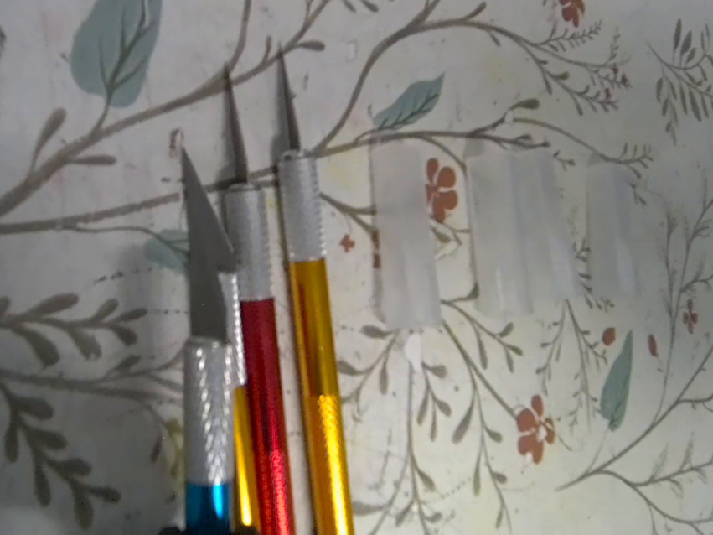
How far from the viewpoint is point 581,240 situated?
20.3cm

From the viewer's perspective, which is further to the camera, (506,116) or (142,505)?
(506,116)

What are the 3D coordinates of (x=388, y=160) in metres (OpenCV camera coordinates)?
(0.006, -0.024, 0.139)

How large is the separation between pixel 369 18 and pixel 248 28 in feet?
0.119

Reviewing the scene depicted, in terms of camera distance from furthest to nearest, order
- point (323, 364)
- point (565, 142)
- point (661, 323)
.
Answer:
point (661, 323) > point (565, 142) > point (323, 364)

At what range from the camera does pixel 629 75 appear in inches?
8.97

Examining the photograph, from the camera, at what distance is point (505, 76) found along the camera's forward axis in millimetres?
175

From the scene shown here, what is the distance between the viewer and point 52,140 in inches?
3.24

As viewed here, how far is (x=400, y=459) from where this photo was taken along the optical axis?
0.469ft

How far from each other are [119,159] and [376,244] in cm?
6.5

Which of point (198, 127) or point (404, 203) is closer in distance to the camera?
point (198, 127)

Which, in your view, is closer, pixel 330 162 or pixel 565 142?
pixel 330 162

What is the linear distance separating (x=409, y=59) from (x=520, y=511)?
120 millimetres

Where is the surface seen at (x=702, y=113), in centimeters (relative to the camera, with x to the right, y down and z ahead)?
(13.3, -6.0, 27.2)

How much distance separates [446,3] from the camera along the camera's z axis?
0.156 m

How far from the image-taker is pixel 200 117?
103 mm

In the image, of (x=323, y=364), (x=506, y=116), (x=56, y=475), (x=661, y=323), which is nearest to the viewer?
(x=56, y=475)

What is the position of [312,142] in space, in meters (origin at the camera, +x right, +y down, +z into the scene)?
(-0.010, -0.026, 0.123)

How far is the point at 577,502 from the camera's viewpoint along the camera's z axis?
0.657 feet

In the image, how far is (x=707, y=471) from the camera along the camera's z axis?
0.881ft

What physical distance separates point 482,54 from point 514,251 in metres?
0.052

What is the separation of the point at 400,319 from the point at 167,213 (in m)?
0.062

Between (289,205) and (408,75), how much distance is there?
0.052m
